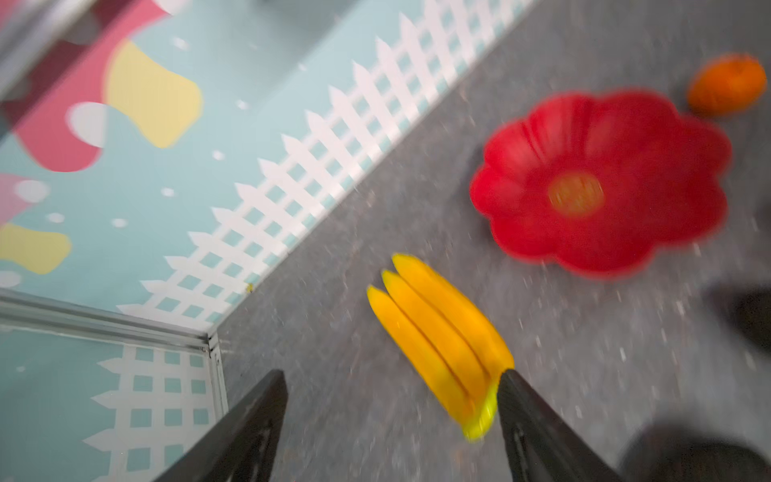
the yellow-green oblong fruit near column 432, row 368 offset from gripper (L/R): Right 55 millimeters.
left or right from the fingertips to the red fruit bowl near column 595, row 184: Right.
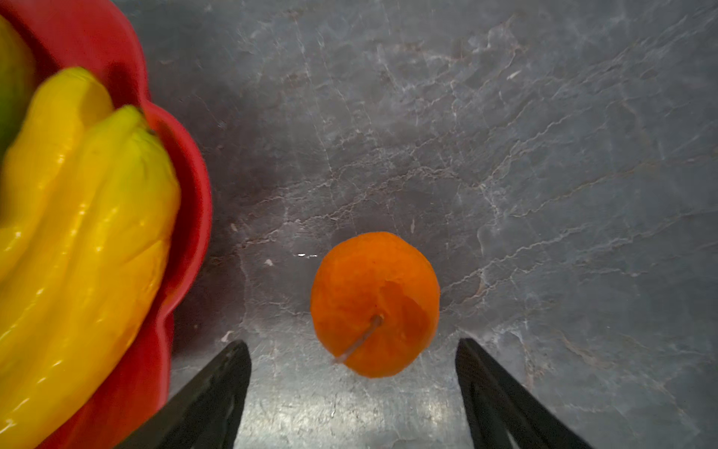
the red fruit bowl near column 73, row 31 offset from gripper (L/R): Left 137 millimeters.
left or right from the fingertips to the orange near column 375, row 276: Right.
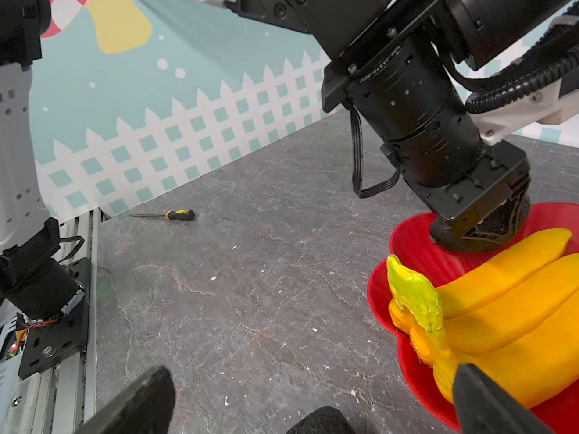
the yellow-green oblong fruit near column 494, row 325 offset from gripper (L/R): Right 149 millimeters.
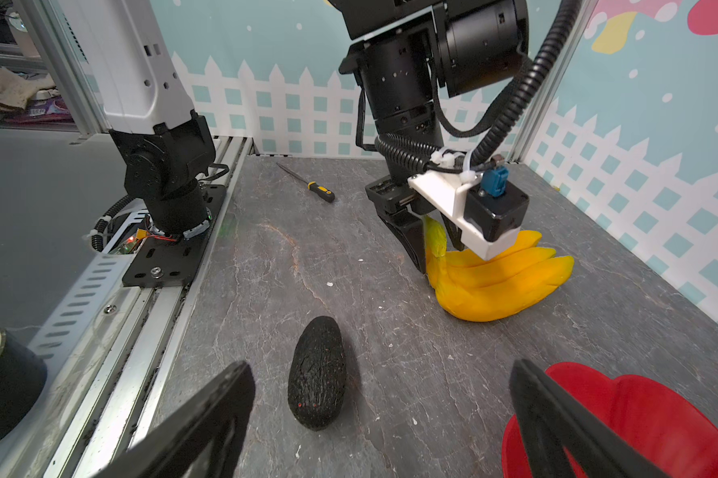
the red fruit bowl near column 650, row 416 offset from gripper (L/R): Right 251 millimeters.
